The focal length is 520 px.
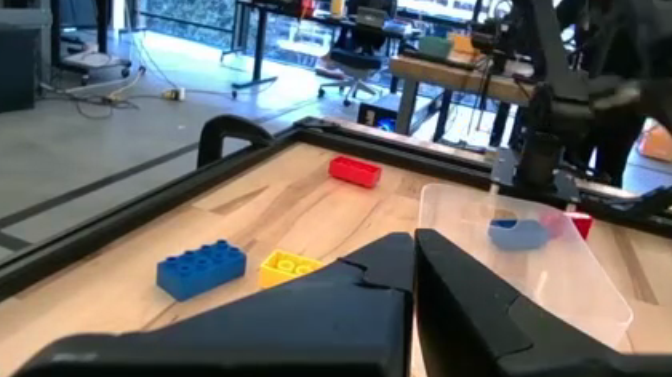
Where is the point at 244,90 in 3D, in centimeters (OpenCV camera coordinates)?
(-73.2, -79.3, 417.5)

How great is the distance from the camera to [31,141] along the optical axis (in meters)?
2.785

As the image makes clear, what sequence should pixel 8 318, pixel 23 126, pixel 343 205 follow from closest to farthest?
pixel 8 318, pixel 343 205, pixel 23 126

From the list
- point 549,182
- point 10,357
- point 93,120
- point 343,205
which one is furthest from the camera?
point 93,120

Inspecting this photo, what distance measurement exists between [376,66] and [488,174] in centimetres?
296.6

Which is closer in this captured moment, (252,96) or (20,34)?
(20,34)

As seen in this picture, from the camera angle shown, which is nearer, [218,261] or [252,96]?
[218,261]

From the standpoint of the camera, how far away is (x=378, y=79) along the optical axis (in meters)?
3.727

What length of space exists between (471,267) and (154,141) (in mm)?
3184

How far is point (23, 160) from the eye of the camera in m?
2.569

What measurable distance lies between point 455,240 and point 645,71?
26.8cm

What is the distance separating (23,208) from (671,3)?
2327 millimetres

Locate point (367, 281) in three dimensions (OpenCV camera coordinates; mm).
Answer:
(5, 14, 79)

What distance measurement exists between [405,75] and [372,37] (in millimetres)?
1775

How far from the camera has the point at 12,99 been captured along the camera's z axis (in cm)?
311.7

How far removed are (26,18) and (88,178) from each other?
56.25 inches

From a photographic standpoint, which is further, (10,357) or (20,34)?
(20,34)

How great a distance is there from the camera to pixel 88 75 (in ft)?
12.566

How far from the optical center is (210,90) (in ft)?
13.374

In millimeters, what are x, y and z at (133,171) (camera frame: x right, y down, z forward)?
(-1011, -87, 2650)

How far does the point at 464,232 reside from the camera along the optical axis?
602 mm

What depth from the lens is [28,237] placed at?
197.1 cm

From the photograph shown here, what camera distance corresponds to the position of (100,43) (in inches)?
164.32
